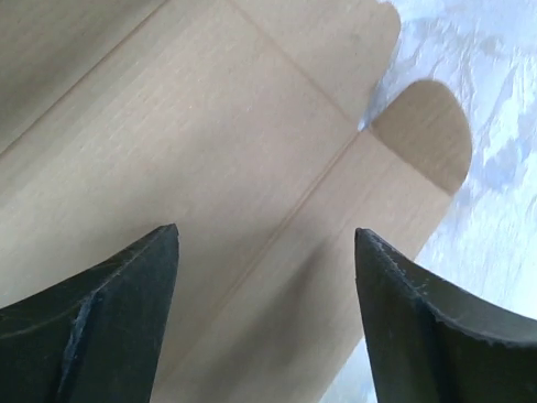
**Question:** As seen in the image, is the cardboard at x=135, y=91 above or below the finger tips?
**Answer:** above

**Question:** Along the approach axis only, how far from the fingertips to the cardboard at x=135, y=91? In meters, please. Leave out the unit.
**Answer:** 0.042

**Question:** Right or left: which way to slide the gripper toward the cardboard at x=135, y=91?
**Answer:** left

